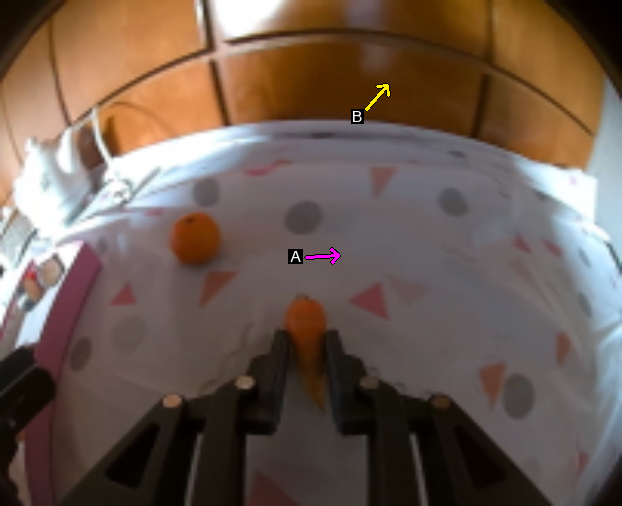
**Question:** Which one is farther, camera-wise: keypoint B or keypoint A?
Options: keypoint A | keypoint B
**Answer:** keypoint B

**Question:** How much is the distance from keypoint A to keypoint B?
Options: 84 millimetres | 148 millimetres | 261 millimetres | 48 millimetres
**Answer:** 261 millimetres

